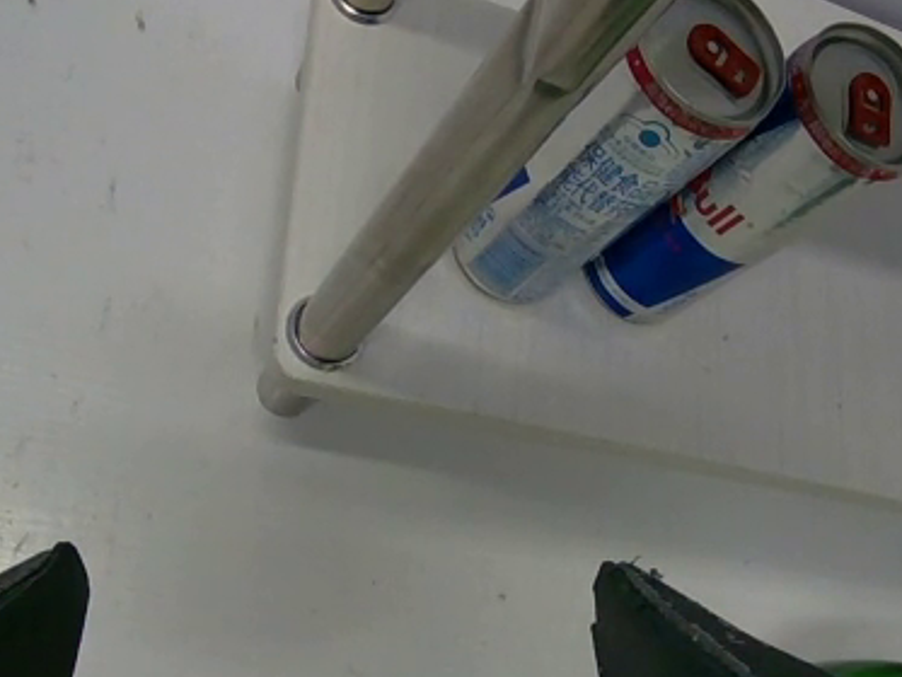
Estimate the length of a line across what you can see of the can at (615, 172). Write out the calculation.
Physical span ≈ 13.3 cm
Endpoints: (501, 298), (760, 14)
Span in pixels = sqrt((760 - 501)^2 + (298 - 14)^2) = 384 px
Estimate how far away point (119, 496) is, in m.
0.38
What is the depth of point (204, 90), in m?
0.44
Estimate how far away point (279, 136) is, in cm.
44.4
